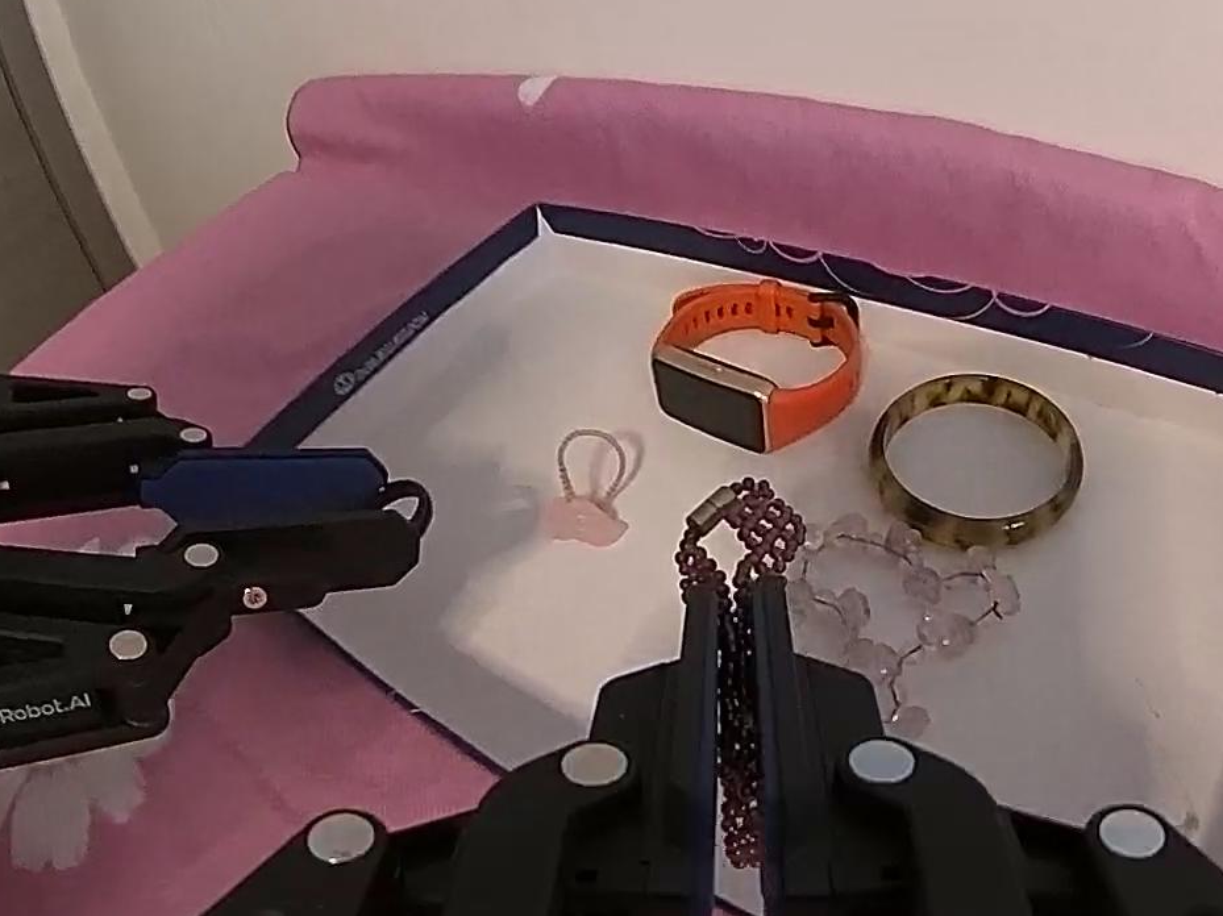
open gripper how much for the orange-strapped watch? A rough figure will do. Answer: roughly 63 millimetres
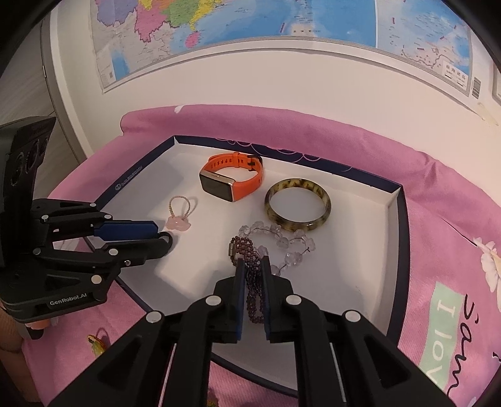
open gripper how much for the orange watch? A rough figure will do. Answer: roughly 64 millimetres
